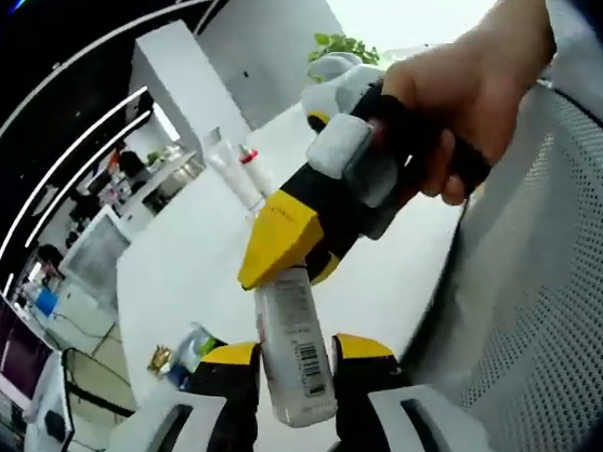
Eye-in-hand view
farthest of the spot at pixel (195, 193) and the spot at pixel (398, 310) ... spot at pixel (195, 193)
d(the spot at pixel (196, 54), the spot at pixel (142, 294)) (centimeters) ... 319.3
depth of the spot at pixel (199, 302) (centimeters) ... 37.7
the spot at pixel (236, 185) z distance from camera (centimeters) ... 43.8
farther from camera (the spot at pixel (142, 294) vs the spot at pixel (196, 54)) ... spot at pixel (196, 54)
the spot at pixel (261, 60) distance from viewpoint (centimeters) ... 261.2
